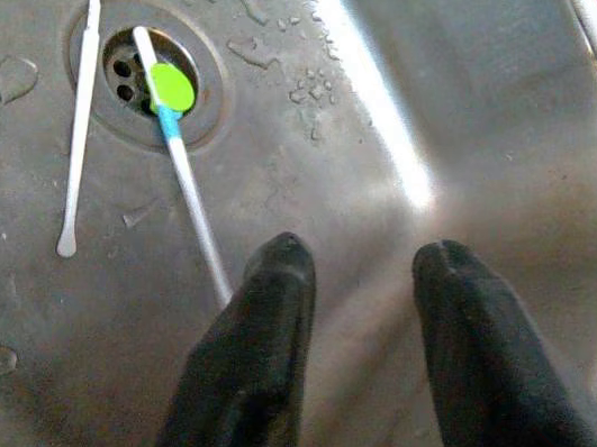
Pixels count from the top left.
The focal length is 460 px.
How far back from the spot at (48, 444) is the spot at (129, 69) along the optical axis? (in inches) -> Around 1.8 in.
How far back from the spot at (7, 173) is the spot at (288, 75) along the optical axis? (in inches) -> Around 3.8 in.
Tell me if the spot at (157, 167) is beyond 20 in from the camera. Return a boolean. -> False
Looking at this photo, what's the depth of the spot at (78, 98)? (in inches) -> Around 8.5 in.
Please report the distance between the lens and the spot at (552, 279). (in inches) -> Around 9.1 in.
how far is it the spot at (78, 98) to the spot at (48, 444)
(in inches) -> Around 6.0 in.
